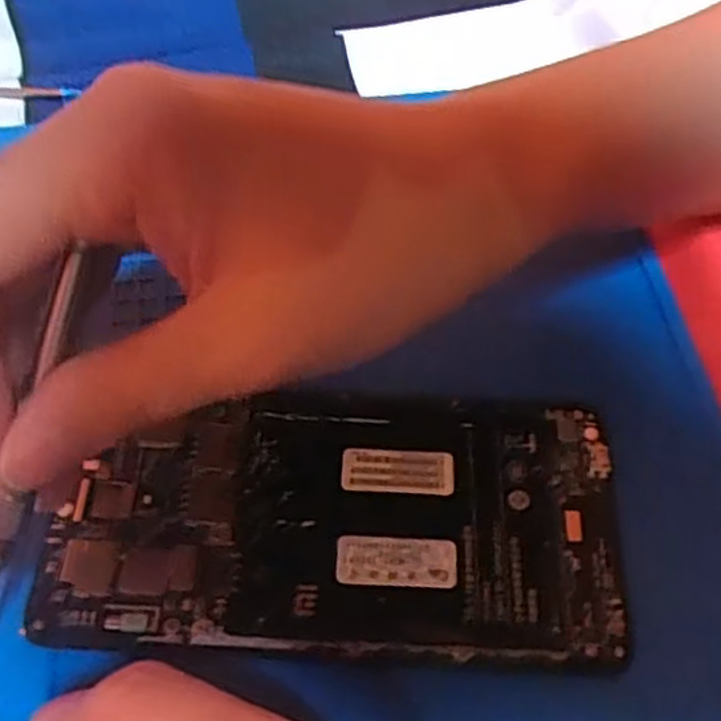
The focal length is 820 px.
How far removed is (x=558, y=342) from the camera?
9.90 inches

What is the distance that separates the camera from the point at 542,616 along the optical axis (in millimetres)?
203

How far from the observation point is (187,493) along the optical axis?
0.711ft

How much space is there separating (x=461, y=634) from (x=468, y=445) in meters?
0.052

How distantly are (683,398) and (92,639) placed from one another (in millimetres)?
174

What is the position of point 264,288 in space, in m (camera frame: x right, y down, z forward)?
(-0.018, -0.014, 0.155)

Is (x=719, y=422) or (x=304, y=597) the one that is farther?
(x=719, y=422)

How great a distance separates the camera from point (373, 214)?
0.511 ft

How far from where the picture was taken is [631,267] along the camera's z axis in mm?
265

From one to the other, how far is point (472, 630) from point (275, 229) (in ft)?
0.367

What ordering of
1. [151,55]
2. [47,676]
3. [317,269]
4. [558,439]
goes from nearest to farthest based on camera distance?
[317,269] → [47,676] → [558,439] → [151,55]

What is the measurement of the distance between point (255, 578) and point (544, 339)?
11.2 centimetres

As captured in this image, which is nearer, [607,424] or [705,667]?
[705,667]

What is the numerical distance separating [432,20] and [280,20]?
0.211 ft

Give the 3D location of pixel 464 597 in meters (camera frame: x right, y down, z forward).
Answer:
(0.026, 0.059, 0.206)

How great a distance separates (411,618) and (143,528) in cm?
7.2

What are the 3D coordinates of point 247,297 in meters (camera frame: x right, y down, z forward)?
(-0.021, -0.012, 0.155)

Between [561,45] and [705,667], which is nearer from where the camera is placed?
[705,667]

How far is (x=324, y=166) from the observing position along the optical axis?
6.16 inches

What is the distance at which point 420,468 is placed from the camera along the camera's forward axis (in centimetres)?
22.5

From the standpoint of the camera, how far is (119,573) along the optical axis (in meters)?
0.204

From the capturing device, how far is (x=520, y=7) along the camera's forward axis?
342 mm

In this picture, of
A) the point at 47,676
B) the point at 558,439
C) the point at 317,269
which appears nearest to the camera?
the point at 317,269
